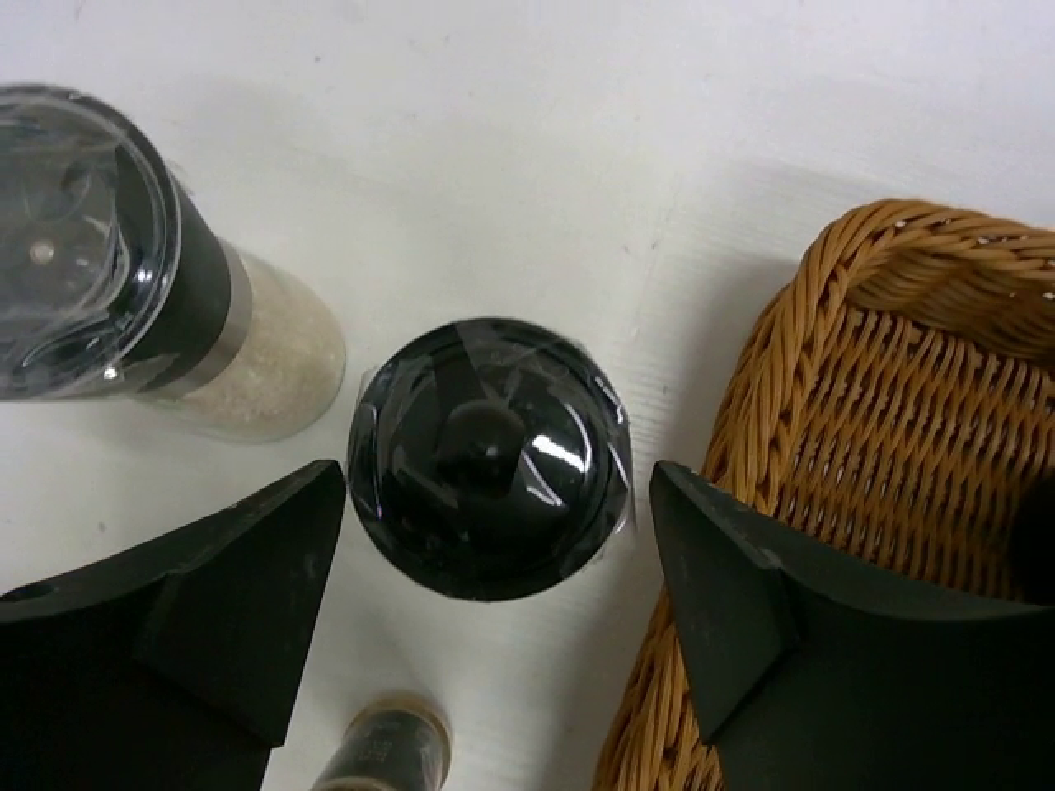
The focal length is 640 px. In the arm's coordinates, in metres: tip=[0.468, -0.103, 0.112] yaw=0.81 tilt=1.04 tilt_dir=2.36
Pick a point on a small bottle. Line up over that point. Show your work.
Small bottle: pixel (398, 740)
Going straight down, the gripper lands at: (494, 476)
Offset right in the picture ≈ -0.030 m
Offset up in the picture ≈ -0.079 m
Picture right, in the arm's axes = (cos(yaw), sin(yaw)) = (cos(0.81), sin(0.81)) = (0.689, 0.724)
Picture up, in the arm's axes = (-sin(yaw), cos(yaw)) = (-0.724, 0.689)
Move = offset right × picture right + offset up × picture up = -0.030 × (0.689, 0.724) + (-0.079) × (-0.724, 0.689) = (0.037, -0.076) m
Target = tip + move = (0.468, -0.103) + (0.037, -0.076) = (0.505, -0.179) m
Length of the move = √(0.037² + (-0.076)²) = 0.085 m
Lined up to begin with (within 0.02 m)? 0.085 ≥ 0.02, so no
